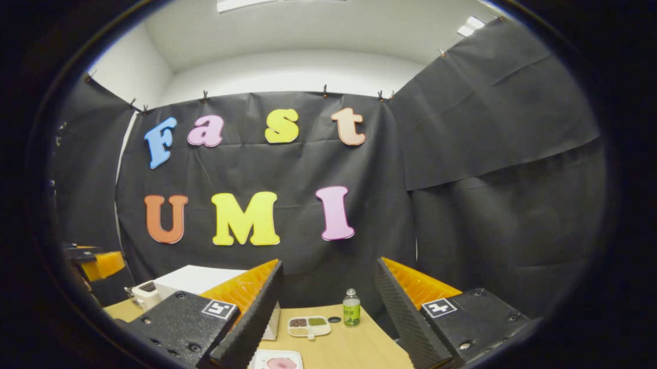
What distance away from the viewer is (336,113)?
40.89 inches

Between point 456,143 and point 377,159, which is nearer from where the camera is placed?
point 456,143

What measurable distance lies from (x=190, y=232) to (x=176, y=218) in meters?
0.116

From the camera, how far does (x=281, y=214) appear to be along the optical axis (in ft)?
2.884

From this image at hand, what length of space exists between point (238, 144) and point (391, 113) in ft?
3.127

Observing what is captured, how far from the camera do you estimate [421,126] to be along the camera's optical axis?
0.863m

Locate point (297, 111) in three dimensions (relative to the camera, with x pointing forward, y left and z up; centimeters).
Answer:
(101.2, 17.6, 48.5)

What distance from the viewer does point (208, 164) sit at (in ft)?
2.788

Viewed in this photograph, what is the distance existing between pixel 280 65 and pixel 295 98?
0.554 m

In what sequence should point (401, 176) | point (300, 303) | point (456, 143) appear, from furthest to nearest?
point (401, 176) > point (300, 303) > point (456, 143)

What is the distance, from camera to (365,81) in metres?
1.238

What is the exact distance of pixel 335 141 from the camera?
99.2cm

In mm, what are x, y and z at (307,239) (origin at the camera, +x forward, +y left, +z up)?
(860, 101, -298)

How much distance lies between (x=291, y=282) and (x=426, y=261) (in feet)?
2.264

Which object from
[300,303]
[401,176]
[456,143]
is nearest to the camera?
[456,143]

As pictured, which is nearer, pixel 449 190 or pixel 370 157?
pixel 449 190

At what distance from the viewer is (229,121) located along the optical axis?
92.8cm

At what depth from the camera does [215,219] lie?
818mm

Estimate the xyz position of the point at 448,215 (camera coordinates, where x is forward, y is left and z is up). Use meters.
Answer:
(0.699, -0.536, -0.151)

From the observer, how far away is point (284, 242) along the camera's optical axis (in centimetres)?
84.6

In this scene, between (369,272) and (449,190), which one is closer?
(449,190)

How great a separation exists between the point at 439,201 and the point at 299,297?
0.861 m

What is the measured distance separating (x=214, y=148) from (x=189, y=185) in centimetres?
27.5
